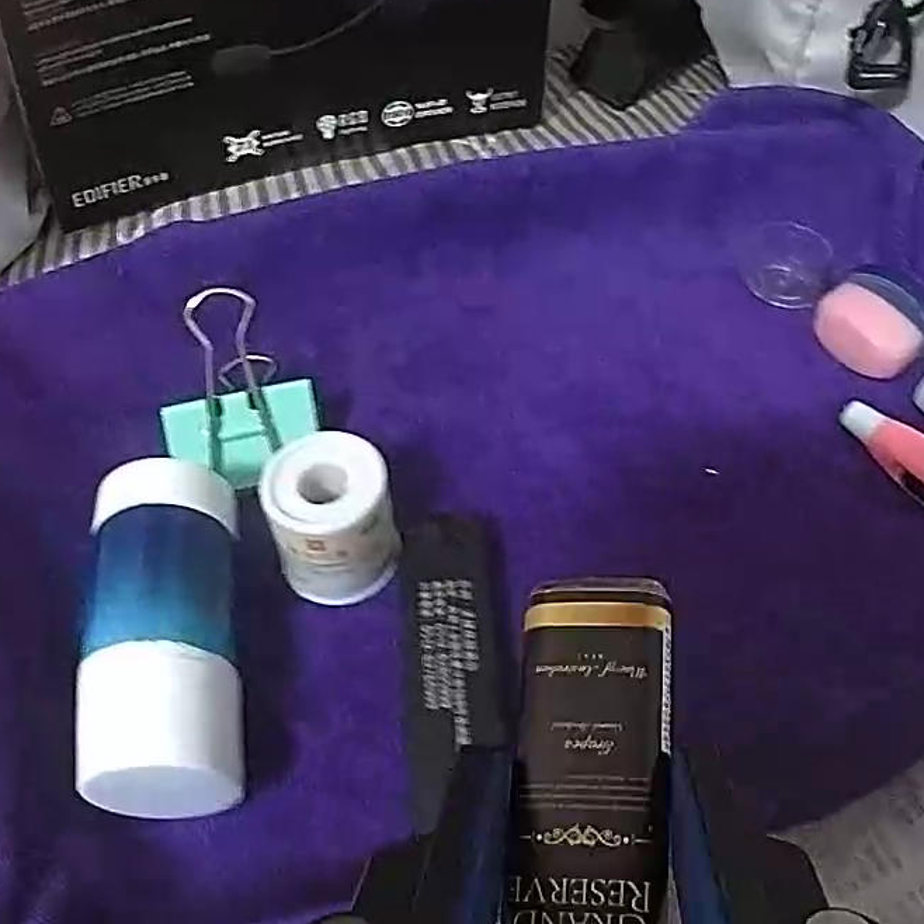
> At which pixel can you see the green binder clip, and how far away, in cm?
[242, 420], 21.1 centimeters
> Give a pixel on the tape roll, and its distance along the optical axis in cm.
[329, 521], 18.1 centimeters
